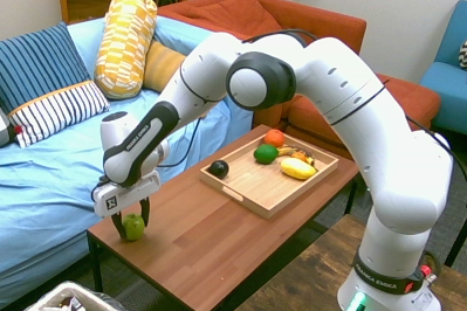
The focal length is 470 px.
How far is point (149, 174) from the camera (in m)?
1.25
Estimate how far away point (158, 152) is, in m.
1.10
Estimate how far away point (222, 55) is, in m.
0.88
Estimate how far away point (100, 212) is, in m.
1.20
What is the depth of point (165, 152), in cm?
113.0
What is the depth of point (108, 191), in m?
1.19
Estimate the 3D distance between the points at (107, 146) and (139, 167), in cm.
15.8
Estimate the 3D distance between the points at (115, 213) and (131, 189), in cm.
7.5
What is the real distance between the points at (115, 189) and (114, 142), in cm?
13.5
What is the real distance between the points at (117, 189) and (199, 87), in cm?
40.7
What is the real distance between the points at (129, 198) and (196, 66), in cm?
45.9
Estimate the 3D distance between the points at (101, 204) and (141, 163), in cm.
22.3
